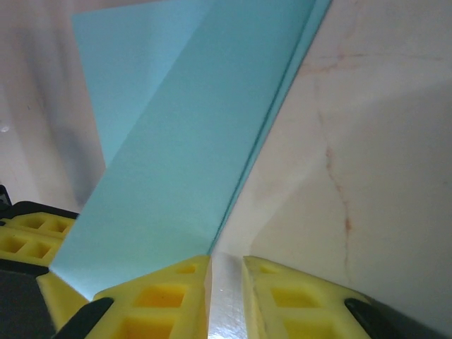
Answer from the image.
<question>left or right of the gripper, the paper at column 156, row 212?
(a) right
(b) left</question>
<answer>(b) left</answer>
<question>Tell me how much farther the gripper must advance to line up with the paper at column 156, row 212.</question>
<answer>15 mm</answer>
